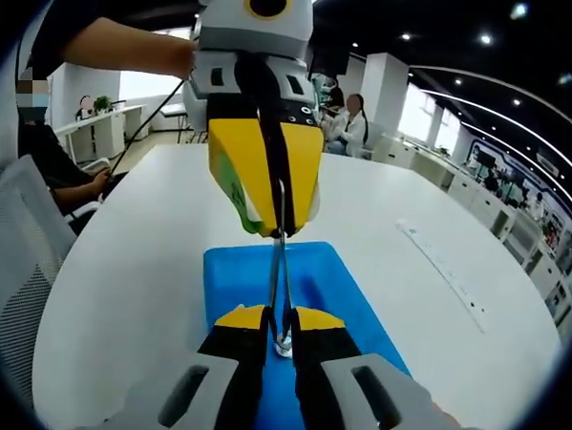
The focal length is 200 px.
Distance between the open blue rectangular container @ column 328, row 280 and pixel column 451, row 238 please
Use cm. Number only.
41
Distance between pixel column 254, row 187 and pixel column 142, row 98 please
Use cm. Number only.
481
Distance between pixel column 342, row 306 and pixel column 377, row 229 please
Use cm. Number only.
22
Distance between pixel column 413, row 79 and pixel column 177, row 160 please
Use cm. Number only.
560
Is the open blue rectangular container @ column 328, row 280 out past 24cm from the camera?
No.
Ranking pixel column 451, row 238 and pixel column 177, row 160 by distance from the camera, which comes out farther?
pixel column 177, row 160
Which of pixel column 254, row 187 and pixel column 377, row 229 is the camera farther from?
pixel column 377, row 229
